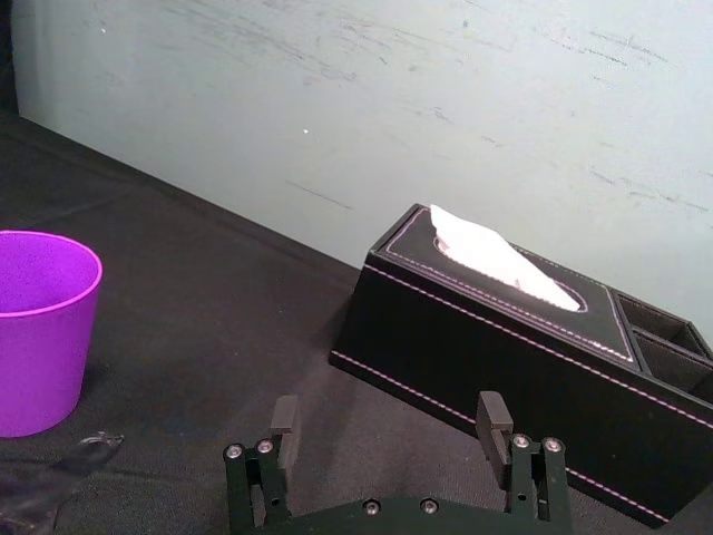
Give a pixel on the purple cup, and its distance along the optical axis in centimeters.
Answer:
[39, 330], 17.2 centimeters

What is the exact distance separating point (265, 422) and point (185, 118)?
0.651 metres

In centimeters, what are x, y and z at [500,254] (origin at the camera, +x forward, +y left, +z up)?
(29.7, -9.5, 1.3)

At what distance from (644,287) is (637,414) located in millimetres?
423

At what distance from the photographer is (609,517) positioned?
273mm

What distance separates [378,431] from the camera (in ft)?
0.903

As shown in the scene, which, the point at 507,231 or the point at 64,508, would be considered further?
the point at 507,231

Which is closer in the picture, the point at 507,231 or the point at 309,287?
the point at 309,287

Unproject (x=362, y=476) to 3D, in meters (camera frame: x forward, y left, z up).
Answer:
(0.245, -0.001, -0.113)

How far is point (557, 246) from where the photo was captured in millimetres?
615

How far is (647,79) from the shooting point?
51.1cm

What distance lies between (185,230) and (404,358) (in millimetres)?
245

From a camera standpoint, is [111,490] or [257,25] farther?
[257,25]

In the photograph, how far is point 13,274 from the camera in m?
0.212

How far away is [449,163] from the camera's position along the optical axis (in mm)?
622

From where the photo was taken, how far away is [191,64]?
0.703 metres

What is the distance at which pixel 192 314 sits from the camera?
0.313 m

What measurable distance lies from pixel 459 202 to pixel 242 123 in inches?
14.63
